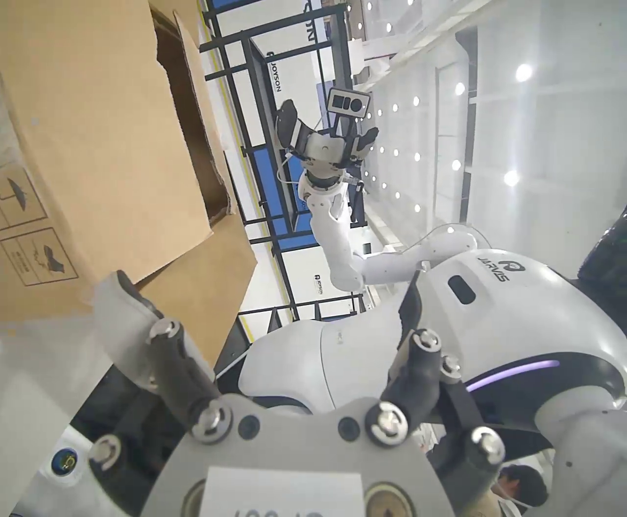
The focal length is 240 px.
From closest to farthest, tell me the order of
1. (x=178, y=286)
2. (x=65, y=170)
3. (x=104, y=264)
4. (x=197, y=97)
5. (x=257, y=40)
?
(x=65, y=170), (x=104, y=264), (x=178, y=286), (x=197, y=97), (x=257, y=40)

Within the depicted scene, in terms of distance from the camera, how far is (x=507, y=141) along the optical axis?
12.082ft

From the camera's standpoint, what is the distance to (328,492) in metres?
0.044

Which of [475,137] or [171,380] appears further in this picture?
[475,137]

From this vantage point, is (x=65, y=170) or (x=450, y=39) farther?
(x=450, y=39)

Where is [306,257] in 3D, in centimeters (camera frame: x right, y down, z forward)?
(10.2, -8.2, 356.0)

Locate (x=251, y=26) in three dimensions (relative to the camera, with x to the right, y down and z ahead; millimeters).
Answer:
(-515, -2507, 2336)

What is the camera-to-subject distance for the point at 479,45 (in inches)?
146.71

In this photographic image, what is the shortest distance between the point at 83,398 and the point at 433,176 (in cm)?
609.5

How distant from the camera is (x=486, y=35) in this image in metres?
3.562

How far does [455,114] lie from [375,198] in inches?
97.37

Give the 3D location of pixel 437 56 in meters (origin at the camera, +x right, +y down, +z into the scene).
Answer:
(2.727, -4.083, 4.319)

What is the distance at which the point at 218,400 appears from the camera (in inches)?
2.38

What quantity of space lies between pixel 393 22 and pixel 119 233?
6.289 meters

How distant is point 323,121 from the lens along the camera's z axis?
273.4cm

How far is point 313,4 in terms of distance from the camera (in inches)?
89.26

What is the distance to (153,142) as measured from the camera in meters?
0.195

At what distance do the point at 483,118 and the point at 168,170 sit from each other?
18.496 ft

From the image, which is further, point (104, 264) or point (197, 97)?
point (197, 97)

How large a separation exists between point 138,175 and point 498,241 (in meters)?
5.409

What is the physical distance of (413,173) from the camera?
544.7cm

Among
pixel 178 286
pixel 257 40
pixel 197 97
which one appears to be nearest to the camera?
pixel 178 286

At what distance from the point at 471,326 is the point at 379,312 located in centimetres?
17.5
